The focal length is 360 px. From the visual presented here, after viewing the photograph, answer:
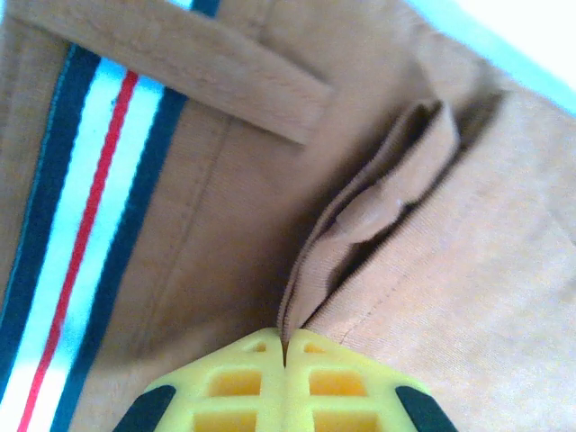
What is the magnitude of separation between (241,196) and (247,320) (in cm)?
3.9

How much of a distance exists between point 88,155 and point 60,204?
1.4cm

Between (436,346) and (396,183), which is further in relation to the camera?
(436,346)

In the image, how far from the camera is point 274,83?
82 millimetres

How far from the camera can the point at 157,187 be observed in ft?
0.28

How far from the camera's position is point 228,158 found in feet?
0.29

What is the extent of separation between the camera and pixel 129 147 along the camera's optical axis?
0.08 meters

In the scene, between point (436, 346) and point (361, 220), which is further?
point (436, 346)

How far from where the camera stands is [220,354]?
7.6 centimetres

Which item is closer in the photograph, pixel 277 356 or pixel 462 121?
pixel 277 356

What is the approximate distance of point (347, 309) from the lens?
0.10m

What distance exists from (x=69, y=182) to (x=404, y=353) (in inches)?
4.50

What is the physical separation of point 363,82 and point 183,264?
66 millimetres

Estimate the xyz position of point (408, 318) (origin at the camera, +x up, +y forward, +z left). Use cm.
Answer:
(-3.3, 11.8, -4.2)

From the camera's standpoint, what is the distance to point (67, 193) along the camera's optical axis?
81 mm

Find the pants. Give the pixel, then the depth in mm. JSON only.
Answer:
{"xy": [378, 216], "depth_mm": 93}

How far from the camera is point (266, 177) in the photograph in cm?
9.2

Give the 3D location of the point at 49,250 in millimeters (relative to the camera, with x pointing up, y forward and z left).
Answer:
(-8, 84, 56)
